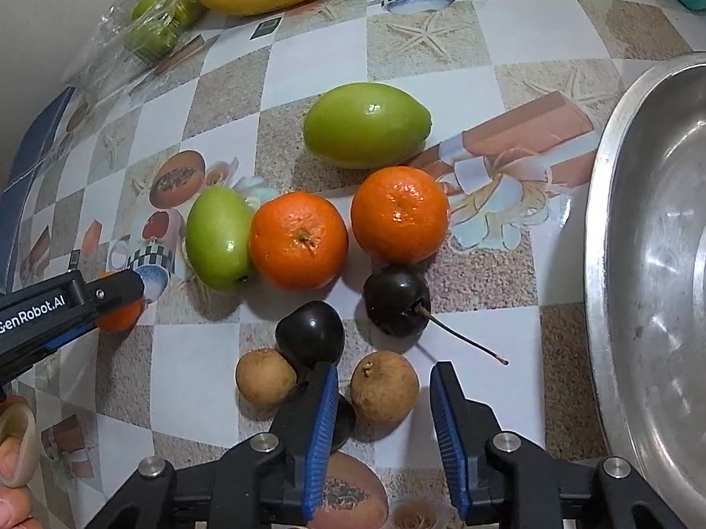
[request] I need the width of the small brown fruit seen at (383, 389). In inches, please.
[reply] 0.9 inches
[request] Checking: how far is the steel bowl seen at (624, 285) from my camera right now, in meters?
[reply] 0.115 meters
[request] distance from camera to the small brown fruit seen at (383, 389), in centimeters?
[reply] 12.1 centimeters
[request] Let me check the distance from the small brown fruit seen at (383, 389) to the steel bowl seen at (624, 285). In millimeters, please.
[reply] 95 millimeters
